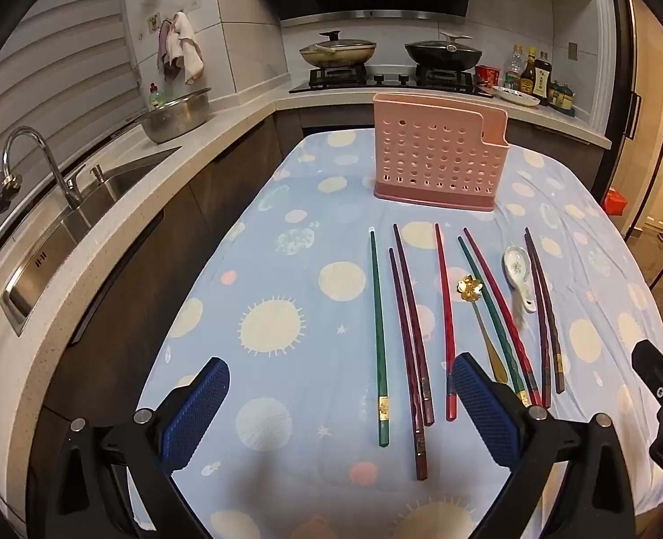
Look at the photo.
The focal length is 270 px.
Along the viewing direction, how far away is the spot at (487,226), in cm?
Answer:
~32.8 centimeters
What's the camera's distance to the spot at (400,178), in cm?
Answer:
~36.2 centimeters
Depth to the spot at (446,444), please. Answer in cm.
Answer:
~16.3 centimeters
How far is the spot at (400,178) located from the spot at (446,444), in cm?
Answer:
~32.8 centimeters
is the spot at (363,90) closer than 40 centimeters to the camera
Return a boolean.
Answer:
false
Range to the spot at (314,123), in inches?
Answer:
~34.1 inches
